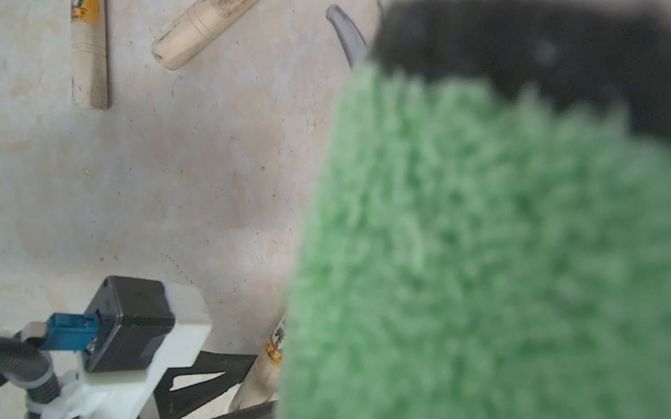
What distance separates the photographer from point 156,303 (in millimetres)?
187

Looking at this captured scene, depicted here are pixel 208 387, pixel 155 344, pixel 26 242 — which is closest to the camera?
pixel 155 344

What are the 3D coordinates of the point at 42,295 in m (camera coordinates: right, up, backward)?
(-0.301, -0.082, -0.443)

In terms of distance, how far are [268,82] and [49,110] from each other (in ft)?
0.852

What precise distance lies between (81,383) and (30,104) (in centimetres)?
34.4

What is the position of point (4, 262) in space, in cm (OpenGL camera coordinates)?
(-36.0, -5.2, -47.1)

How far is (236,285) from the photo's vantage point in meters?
0.311

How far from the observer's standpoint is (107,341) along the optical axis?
17.5 centimetres

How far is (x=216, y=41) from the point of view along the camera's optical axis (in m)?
0.292

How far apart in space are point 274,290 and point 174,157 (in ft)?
0.435

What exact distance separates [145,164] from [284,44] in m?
0.165

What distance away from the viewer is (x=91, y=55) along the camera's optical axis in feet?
1.100

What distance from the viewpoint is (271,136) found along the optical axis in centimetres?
27.8

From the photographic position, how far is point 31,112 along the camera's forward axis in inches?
16.29

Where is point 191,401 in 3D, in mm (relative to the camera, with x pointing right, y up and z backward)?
(-95, -120, -277)

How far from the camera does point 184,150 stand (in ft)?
1.053

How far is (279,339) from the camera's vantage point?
11.19 inches

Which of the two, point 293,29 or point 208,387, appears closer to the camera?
point 293,29

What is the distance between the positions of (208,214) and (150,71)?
12.2 cm

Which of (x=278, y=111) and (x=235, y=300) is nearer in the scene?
(x=278, y=111)

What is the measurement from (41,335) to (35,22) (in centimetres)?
35.0

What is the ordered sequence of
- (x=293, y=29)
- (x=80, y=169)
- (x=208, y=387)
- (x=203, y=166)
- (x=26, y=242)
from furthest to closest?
(x=26, y=242) → (x=80, y=169) → (x=203, y=166) → (x=208, y=387) → (x=293, y=29)

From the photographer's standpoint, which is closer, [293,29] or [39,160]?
[293,29]
